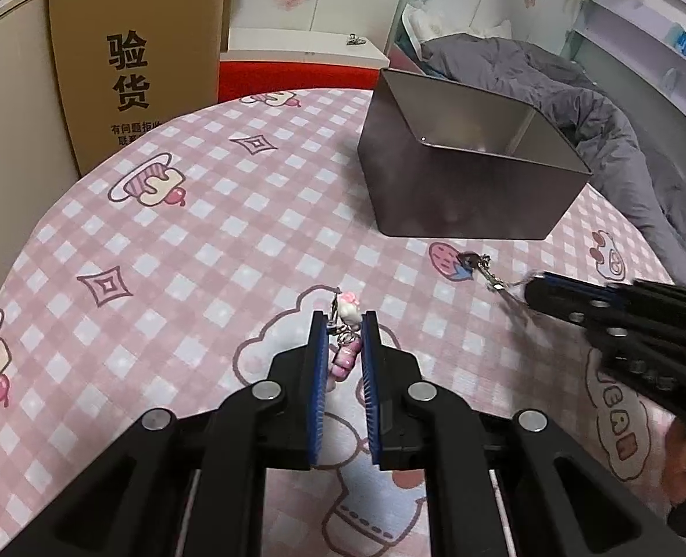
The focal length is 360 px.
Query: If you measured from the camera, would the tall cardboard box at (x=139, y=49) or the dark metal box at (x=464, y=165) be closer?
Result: dark metal box
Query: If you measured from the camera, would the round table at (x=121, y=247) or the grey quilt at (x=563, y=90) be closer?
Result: round table
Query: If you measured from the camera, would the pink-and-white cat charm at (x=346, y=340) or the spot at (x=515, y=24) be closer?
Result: pink-and-white cat charm at (x=346, y=340)
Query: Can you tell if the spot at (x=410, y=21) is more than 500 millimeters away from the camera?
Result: yes
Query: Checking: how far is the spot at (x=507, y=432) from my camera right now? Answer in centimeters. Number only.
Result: 7.2
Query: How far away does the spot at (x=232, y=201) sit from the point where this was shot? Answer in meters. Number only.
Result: 0.202
